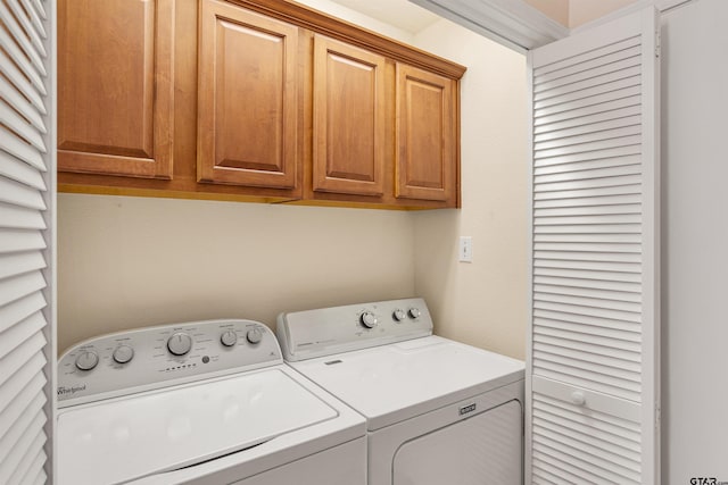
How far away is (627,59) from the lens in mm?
1249

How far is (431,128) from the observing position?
6.48 feet

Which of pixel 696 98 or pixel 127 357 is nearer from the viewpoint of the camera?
pixel 696 98

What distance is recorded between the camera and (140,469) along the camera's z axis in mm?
930

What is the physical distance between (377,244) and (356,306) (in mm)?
413

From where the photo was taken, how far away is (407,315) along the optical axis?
213 cm

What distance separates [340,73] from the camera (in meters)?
1.68

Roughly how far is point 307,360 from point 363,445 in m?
0.61

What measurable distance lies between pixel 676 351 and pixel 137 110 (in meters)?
1.83

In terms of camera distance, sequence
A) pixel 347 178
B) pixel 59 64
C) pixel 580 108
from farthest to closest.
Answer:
1. pixel 347 178
2. pixel 580 108
3. pixel 59 64

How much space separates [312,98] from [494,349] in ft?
4.70

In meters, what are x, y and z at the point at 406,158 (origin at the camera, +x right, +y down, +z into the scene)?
(0.20, -0.40, 1.87)

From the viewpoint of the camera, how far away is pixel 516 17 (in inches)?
52.9

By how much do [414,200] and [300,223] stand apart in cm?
57

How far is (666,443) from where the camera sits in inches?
48.5

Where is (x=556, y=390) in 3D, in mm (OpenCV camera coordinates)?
(704, 540, 1449)

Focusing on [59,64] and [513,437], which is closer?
[59,64]

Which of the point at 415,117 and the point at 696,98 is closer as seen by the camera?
the point at 696,98

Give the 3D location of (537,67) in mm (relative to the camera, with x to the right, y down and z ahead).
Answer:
(658, -664, 1504)

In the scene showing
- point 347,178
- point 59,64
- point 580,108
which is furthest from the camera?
point 347,178

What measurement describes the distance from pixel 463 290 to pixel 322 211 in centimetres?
85

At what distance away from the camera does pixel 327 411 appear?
1226 mm

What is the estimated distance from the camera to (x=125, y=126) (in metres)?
1.23
